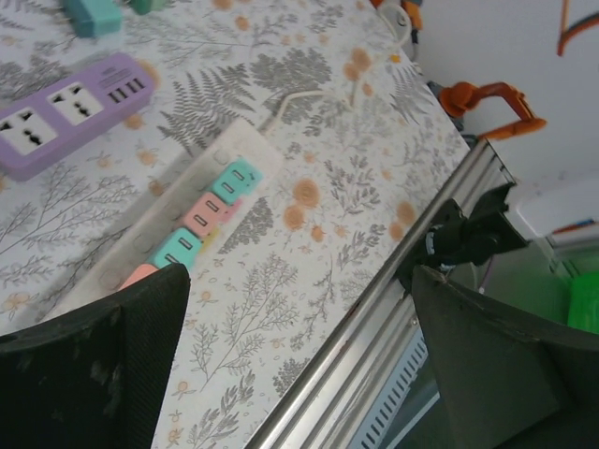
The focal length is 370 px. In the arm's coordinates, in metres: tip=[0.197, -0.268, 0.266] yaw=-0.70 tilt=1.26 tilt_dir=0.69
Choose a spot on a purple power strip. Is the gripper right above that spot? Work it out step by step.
Purple power strip: pixel (52, 122)
Where the gripper would land: (172, 319)
Gap right in the image ≈ -0.130 m
Gap up in the image ≈ 0.161 m
Image right, in the arm's axes = (cos(yaw), sin(yaw)) = (cos(-0.70), sin(-0.70)) = (0.765, -0.644)
Image up, in the arm's axes = (-sin(yaw), cos(yaw)) = (0.644, 0.765)
Move = gap right * image right + gap up * image up = -0.130 * (0.765, -0.644) + 0.161 * (0.644, 0.765) = (0.004, 0.207) m
New position = tip + move = (0.197, -0.268) + (0.004, 0.207) = (0.201, -0.061) m
Distance to move = sqrt(0.004^2 + 0.207^2) = 0.207 m
Lined up (within 0.02 m)? 0.207 >= 0.02, so no
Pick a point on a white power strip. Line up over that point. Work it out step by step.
White power strip: pixel (240, 140)
Where the gripper would land: (172, 319)
Gap right in the image ≈ 0.045 m
Gap up in the image ≈ 0.197 m
Image right, in the arm's axes = (cos(yaw), sin(yaw)) = (cos(-0.70), sin(-0.70)) = (0.765, -0.644)
Image up, in the arm's axes = (-sin(yaw), cos(yaw)) = (0.644, 0.765)
Move = gap right * image right + gap up * image up = 0.045 * (0.765, -0.644) + 0.197 * (0.644, 0.765) = (0.161, 0.122) m
New position = tip + move = (0.197, -0.268) + (0.161, 0.122) = (0.358, -0.146) m
Distance to move = sqrt(0.161^2 + 0.122^2) = 0.202 m
Already lined up (within 0.02 m)? 0.202 >= 0.02, so no
